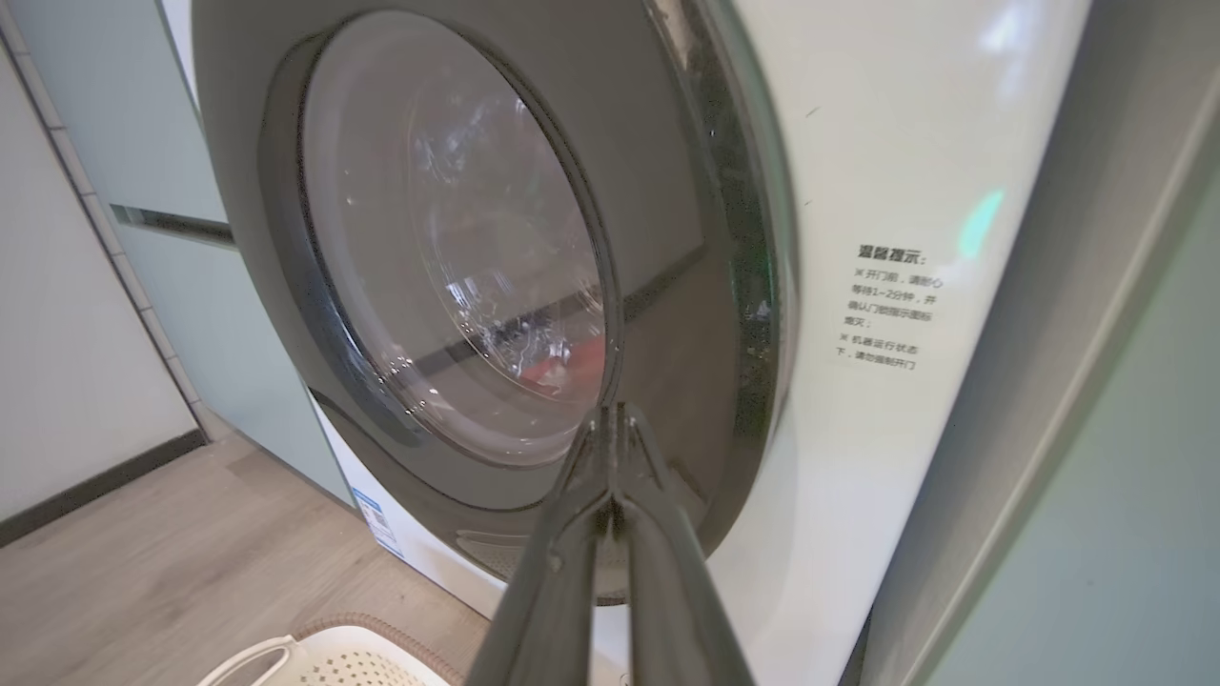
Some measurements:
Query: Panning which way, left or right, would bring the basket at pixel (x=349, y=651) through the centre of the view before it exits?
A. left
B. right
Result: A
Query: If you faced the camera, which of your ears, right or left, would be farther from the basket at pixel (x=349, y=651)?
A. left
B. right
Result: A
